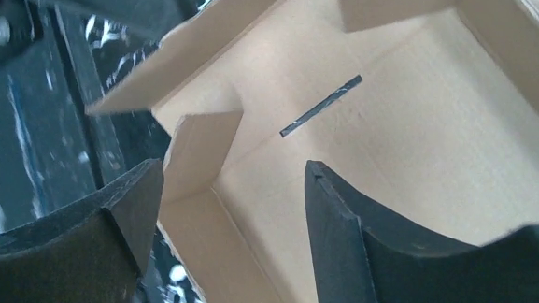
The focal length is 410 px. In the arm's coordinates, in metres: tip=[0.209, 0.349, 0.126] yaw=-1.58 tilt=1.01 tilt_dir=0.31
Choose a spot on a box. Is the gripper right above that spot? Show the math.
Box: pixel (467, 125)
Where the gripper would land: (315, 160)
Offset right in the picture ≈ 0.083 m
Offset up in the picture ≈ 0.019 m
Picture right, in the arm's axes = (cos(yaw), sin(yaw)) = (cos(-1.58), sin(-1.58)) = (-0.009, -1.000)
Picture up, in the arm's axes = (-sin(yaw), cos(yaw)) = (1.000, -0.009)
Move = offset right × picture right + offset up × picture up = 0.083 × (-0.009, -1.000) + 0.019 × (1.000, -0.009) = (0.018, -0.083) m
Goal = tip + move = (0.209, 0.349) + (0.018, -0.083) = (0.227, 0.266) m
Distance to move = √(0.018² + (-0.083)²) = 0.085 m
Lined up (within 0.02 m)? 0.085 ≥ 0.02, so no
